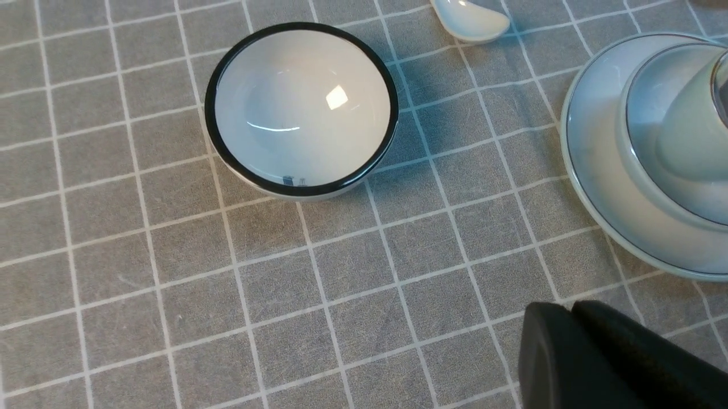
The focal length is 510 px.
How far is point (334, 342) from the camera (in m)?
0.315
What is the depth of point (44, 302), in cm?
31.1
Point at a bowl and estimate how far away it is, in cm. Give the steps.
Location: (302, 107)
Edges: (233, 47), (369, 171)
Span in the image = √((369 − 233)² + (171 − 47)²) = 184 px
Actual span ≈ 11.2 cm
Depth = focal length × actual span ÷ span in the image = 510 × 11.2 ÷ 184 = 31.0 cm
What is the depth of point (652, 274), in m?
0.340
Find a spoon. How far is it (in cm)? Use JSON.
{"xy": [476, 24], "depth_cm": 37.5}
